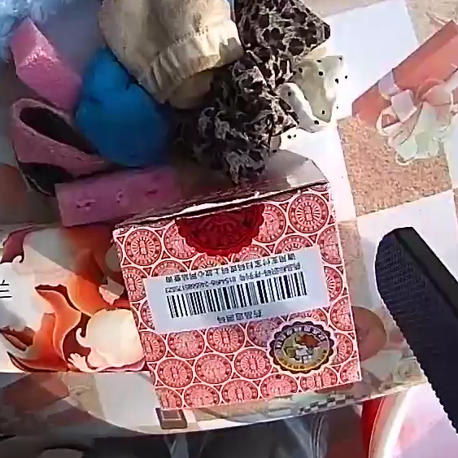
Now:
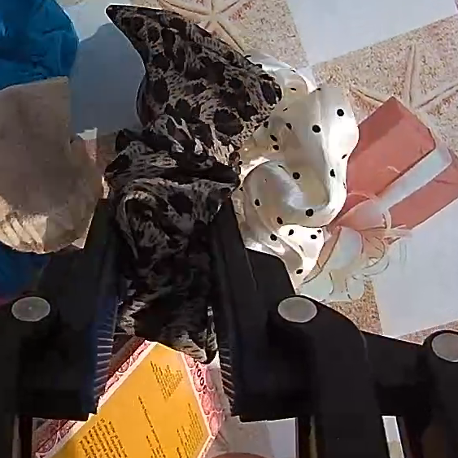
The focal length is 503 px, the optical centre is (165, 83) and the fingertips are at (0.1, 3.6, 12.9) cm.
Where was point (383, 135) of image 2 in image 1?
[446, 43]
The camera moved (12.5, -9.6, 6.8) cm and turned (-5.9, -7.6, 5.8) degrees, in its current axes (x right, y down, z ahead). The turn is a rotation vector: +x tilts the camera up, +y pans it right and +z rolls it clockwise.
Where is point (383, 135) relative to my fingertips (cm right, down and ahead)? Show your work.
In image 1: (446, 43)
Lens distortion: too large to triangulate
Depth by eye ≈ 19.0 cm
Right of the camera ≈ 8.9 cm
Down from the camera ≈ 2.1 cm
Offset = (right, down, depth) - fingertips = (8.9, 2.1, 19.0) - (0.1, 3.6, 12.9) = (8.8, -1.5, 6.1) cm
Between the fingers? no
